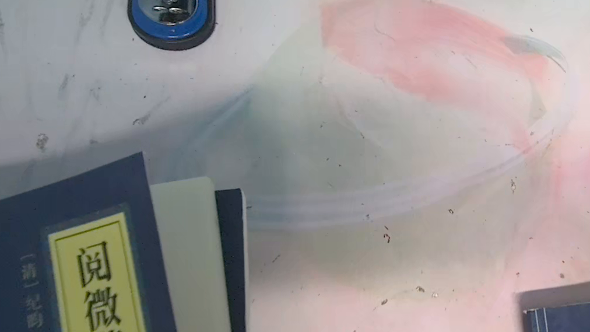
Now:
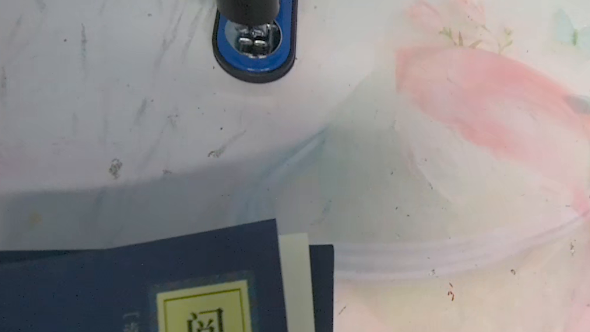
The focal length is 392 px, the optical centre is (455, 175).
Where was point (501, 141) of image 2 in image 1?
[435, 87]
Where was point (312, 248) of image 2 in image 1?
[218, 193]
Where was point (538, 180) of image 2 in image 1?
[476, 122]
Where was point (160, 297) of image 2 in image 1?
[51, 237]
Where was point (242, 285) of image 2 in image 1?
[120, 217]
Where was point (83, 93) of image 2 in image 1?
[4, 75]
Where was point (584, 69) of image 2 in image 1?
[523, 9]
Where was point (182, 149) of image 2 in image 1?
[107, 119]
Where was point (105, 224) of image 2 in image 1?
hidden
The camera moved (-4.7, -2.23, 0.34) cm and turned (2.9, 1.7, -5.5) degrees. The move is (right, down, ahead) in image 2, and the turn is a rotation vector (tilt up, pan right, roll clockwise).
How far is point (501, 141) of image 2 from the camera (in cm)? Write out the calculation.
Same point in image 1: (435, 87)
Lens distortion: small
With the camera's turn undone = (435, 87) rotated by (-2.9, -1.7, 5.5) degrees = (431, 105)
Disparity in x = 431 − 501 = -70 px
Pixels from centre = 431 − 455 = -24 px
Depth = (focal length × move right − pixels from centre × move ahead) / disparity = (392 × (-4.7) − (-24) × 0.34) / (-70) = (-1842.4 − (-8.16)) / (-70) = -1834.24 / (-70) = 26.2 cm
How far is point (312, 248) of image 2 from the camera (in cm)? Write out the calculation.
Same point in image 1: (218, 193)
Lens distortion: small
With the camera's turn undone = (218, 193) rotated by (-2.9, -1.7, 5.5) degrees = (200, 190)
Disparity in x = 200 − 312 = -112 px
Pixels from centre = 200 − 455 = -255 px
Depth = (focal length × move right − pixels from centre × move ahead) / disparity = (392 × (-4.7) − (-255) × 0.34) / (-112) = (-1842.4 − (-86.7)) / (-112) = -1755.7 / (-112) = 15.7 cm
